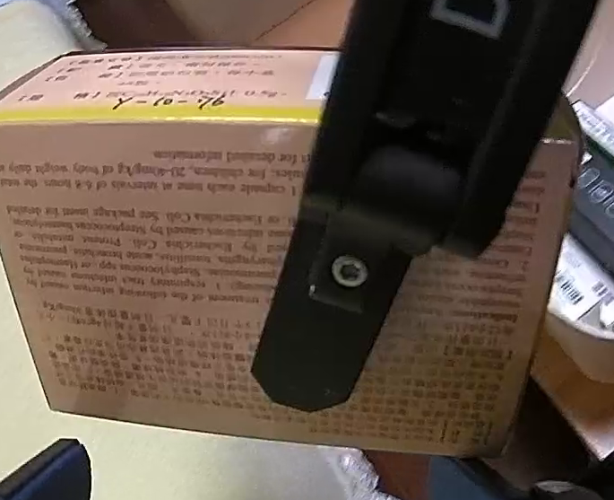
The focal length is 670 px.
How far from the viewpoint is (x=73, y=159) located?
119 mm

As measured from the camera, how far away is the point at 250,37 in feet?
2.236

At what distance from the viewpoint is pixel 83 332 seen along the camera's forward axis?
135mm

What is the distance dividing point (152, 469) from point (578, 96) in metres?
0.458

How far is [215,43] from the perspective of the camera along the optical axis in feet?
2.201

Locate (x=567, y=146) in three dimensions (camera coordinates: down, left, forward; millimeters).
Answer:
(-16, -39, 96)

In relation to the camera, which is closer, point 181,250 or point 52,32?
point 181,250

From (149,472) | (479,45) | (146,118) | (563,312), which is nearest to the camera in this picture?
(479,45)

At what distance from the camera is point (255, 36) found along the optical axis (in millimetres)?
683

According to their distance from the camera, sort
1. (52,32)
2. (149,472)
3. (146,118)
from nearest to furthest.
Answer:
(146,118)
(149,472)
(52,32)

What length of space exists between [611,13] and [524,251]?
19.42 inches

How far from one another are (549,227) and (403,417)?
4.8cm

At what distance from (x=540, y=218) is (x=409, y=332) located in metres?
0.031

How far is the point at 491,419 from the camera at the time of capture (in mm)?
123

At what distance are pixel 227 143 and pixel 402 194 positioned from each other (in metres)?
0.050

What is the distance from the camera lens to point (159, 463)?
29.7 cm

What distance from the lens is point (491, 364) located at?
0.117m

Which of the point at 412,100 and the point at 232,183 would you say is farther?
the point at 232,183

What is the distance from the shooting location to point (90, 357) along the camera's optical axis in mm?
137

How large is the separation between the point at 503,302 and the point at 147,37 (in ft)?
4.946

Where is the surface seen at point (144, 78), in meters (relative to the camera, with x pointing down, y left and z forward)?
(-0.034, 0.031, 0.128)

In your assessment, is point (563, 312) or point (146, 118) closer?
point (146, 118)

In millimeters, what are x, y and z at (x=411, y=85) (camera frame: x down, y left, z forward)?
(-15, -10, 60)
